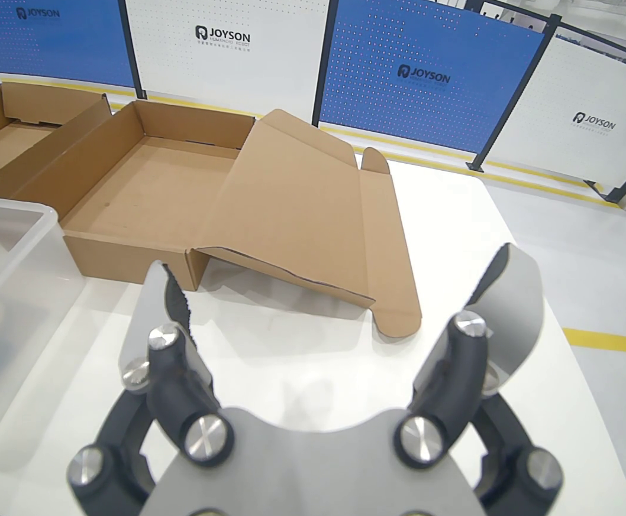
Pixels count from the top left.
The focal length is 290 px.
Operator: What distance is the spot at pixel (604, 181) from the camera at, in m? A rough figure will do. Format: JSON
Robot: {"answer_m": 2.26}
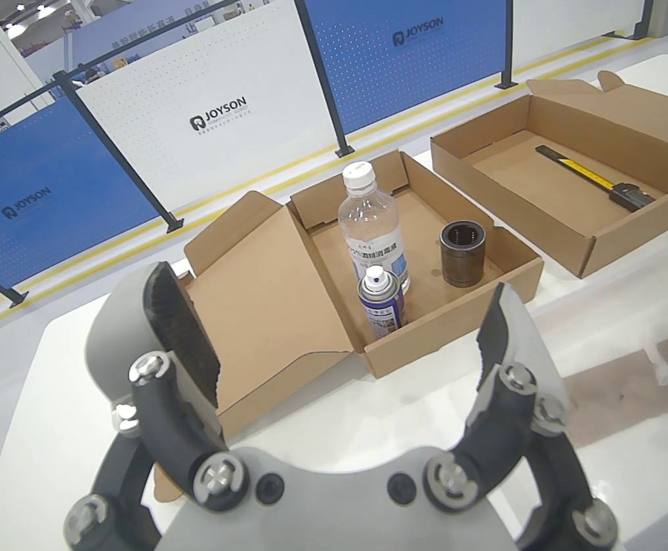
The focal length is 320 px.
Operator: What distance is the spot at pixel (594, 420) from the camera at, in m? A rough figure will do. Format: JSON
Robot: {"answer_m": 0.27}
